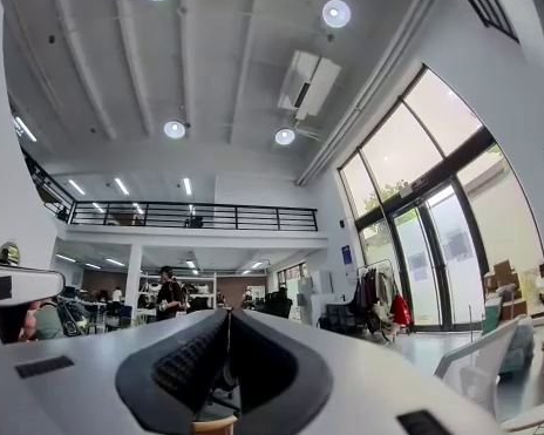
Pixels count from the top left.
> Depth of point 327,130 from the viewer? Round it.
515 centimetres
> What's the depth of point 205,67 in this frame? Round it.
363 centimetres
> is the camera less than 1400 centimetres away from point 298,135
yes
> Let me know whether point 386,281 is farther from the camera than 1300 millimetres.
yes
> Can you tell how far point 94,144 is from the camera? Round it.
434 centimetres
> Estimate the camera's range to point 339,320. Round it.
430 centimetres
